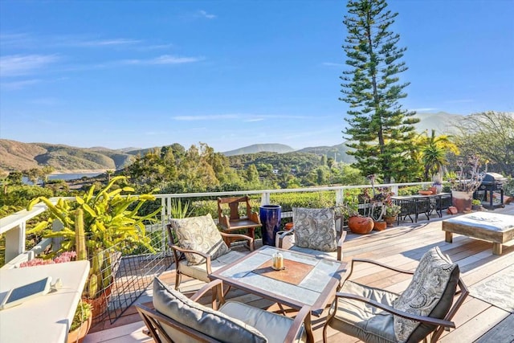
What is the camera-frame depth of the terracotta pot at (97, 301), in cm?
223.8
